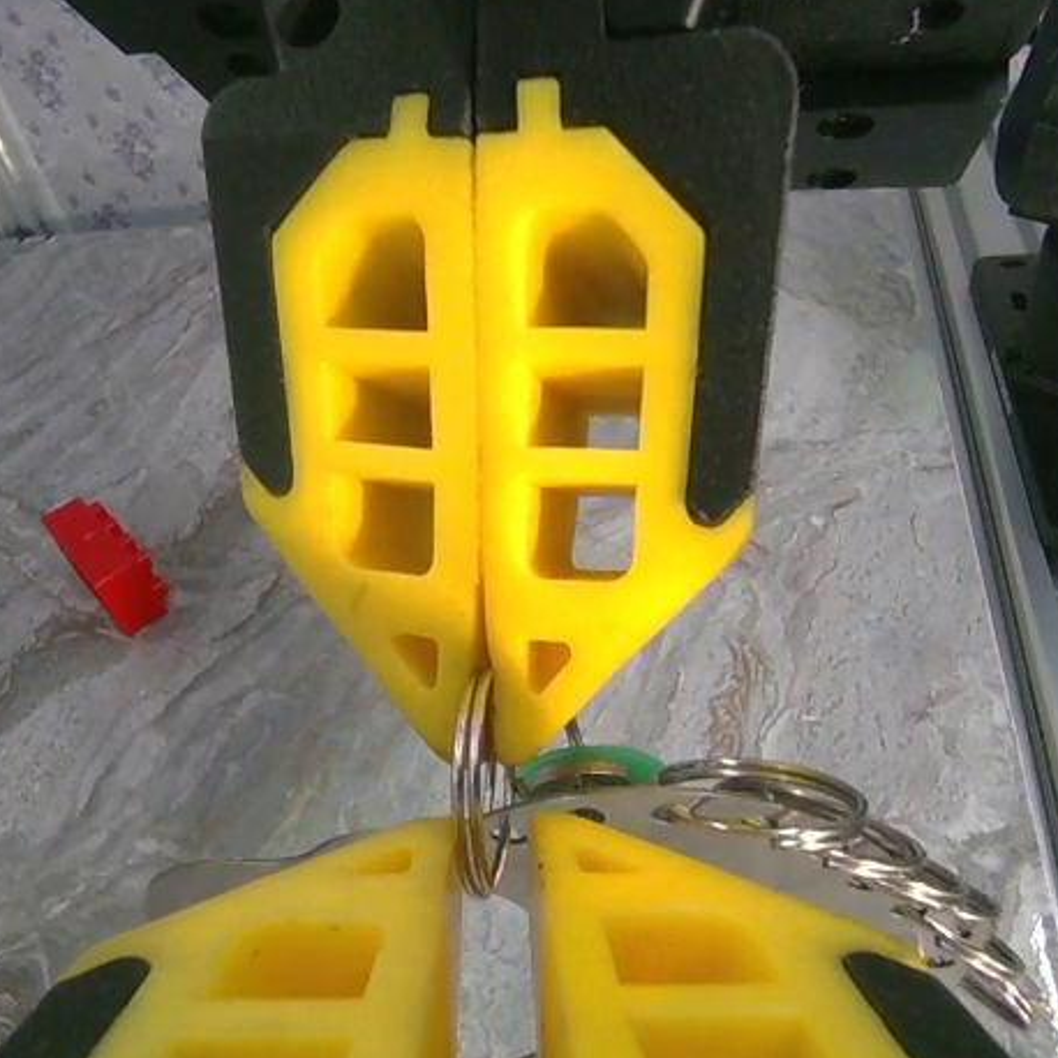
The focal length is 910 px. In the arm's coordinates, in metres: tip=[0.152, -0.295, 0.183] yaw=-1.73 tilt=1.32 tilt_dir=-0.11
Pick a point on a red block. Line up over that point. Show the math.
Red block: pixel (112, 564)
Where the gripper would land: (488, 866)
Gap right in the picture ≈ -0.176 m
Gap up in the picture ≈ 0.216 m
Picture right, in the arm's axes = (cos(yaw), sin(yaw)) = (cos(-1.73), sin(-1.73)) = (-0.159, -0.987)
Picture up, in the arm's axes = (-sin(yaw), cos(yaw)) = (0.987, -0.159)
Move = gap right · picture right + gap up · picture up = -0.176 · (-0.159, -0.987) + 0.216 · (0.987, -0.159) = (0.241, 0.139) m
Goal = tip + move = (0.152, -0.295) + (0.241, 0.139) = (0.393, -0.156) m
Distance to move = √(0.241² + 0.139²) = 0.278 m
Lined up before moving (within 0.02 m)? 0.278 ≥ 0.02, so no
